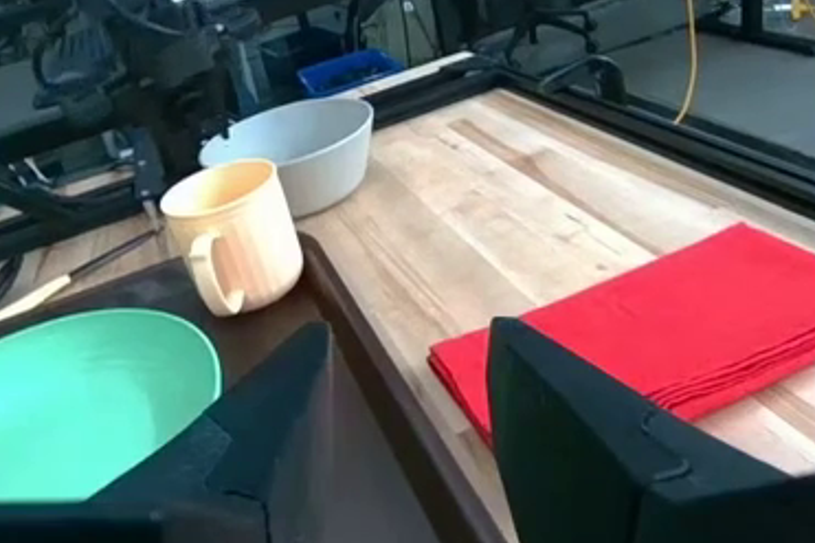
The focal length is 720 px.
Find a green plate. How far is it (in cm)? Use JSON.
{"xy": [40, 418], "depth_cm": 46.3}
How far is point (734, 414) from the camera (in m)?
0.333
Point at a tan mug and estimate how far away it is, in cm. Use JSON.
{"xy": [225, 209], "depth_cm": 47.1}
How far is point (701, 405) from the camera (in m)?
0.335
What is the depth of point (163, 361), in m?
0.455
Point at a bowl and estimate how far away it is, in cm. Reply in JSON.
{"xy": [317, 159], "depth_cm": 60.7}
